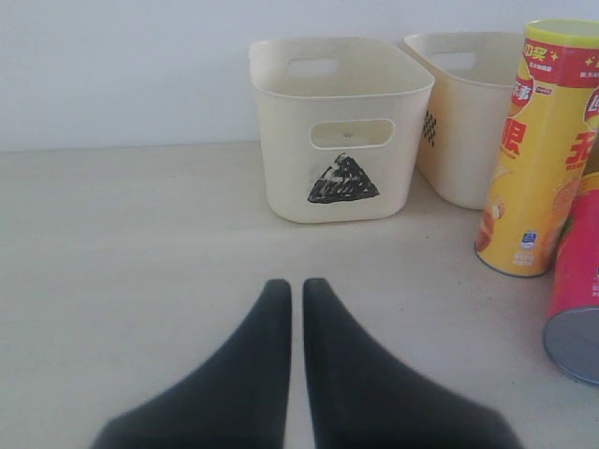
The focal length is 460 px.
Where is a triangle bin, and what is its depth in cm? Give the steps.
Position in the image: (338, 112)
Endpoints: (260, 134), (422, 123)
Size in the image = √((422 − 260)² + (134 − 123)²) = 162 px
Actual size ≈ 15.4 cm
Distance = focal length × actual size ÷ size in the image = 460 × 15.4 ÷ 162 = 43.7 cm
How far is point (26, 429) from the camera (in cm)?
28.9
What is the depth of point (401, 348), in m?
0.344
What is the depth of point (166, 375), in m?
0.324
